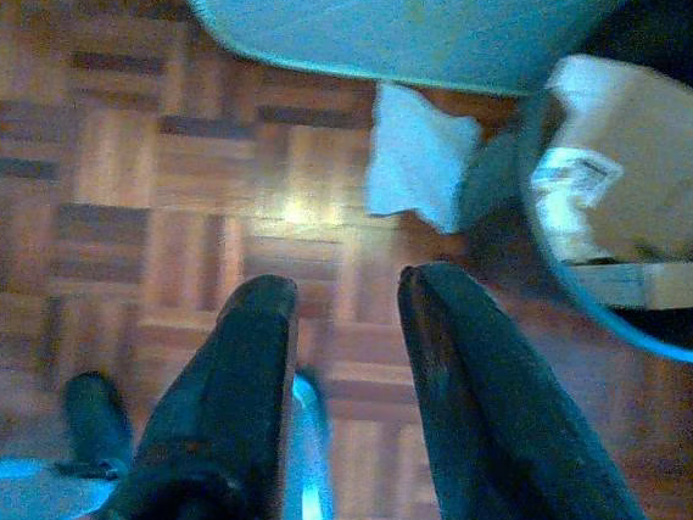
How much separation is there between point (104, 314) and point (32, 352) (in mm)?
102

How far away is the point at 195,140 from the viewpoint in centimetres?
62.9

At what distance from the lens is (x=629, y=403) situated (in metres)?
0.68

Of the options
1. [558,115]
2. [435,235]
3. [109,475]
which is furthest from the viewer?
[435,235]

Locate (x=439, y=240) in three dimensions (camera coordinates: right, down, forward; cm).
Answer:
(12.1, -2.6, 65.1)

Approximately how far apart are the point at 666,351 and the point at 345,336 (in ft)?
1.23

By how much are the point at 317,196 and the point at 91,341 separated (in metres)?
0.34

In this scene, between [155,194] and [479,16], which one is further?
[155,194]

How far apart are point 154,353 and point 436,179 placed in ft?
1.40

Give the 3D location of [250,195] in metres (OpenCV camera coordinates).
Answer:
(-0.124, -0.084, 0.635)

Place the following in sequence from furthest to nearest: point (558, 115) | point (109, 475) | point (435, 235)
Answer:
1. point (435, 235)
2. point (109, 475)
3. point (558, 115)

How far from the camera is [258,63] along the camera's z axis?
630mm

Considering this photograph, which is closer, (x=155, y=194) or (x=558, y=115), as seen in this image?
(x=558, y=115)

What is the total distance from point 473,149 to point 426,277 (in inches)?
22.65

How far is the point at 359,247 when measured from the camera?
645mm

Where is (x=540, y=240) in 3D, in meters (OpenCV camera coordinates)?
(0.150, -0.015, 0.385)

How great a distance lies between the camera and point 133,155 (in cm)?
62.3

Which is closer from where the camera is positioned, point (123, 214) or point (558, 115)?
point (558, 115)

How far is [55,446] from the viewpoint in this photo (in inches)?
24.28

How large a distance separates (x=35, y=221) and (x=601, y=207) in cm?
66.2

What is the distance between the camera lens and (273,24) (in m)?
0.51

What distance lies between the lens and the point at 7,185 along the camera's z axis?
23.98 inches

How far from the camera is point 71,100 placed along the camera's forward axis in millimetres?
616
